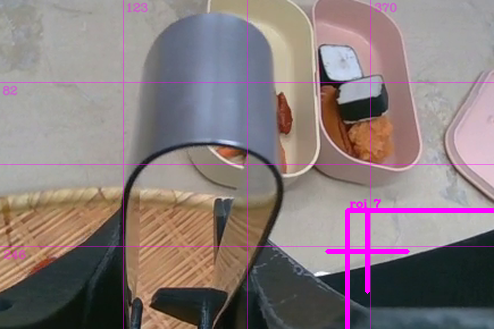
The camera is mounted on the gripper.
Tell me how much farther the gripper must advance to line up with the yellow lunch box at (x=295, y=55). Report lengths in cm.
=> ~27.7 centimeters
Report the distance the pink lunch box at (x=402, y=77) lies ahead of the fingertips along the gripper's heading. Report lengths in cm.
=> ~26.5 centimeters
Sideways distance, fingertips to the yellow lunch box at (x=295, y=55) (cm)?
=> right by 8.9 centimeters
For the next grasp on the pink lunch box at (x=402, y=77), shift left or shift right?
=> right
